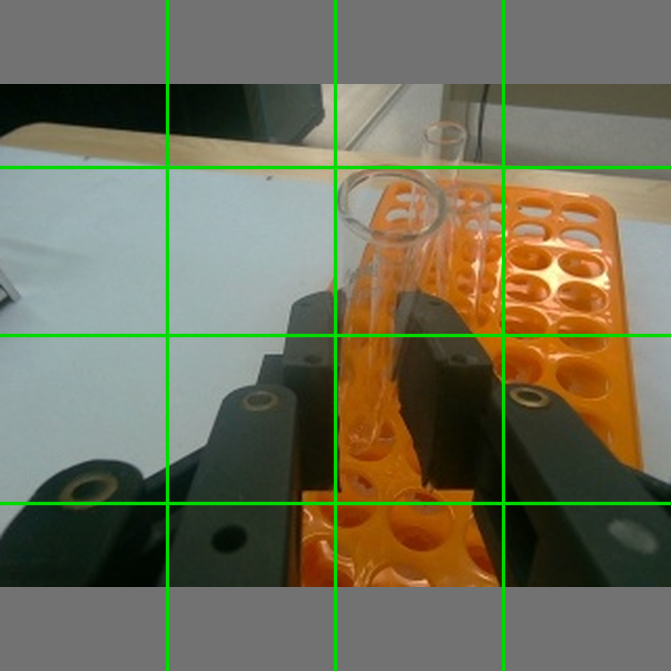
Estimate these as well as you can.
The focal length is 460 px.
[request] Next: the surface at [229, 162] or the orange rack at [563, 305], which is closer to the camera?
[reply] orange rack at [563, 305]
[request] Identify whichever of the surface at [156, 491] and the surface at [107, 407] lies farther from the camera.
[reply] surface at [107, 407]
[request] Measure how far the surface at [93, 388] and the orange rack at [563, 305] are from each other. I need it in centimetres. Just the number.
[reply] 23.4
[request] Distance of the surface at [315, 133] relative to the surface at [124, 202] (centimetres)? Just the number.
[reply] 187.6
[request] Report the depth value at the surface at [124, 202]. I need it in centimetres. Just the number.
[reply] 37.6
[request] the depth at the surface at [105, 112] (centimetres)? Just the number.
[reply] 131.1
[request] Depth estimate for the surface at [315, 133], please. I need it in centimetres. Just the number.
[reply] 206.7
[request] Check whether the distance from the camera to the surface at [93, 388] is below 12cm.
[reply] no
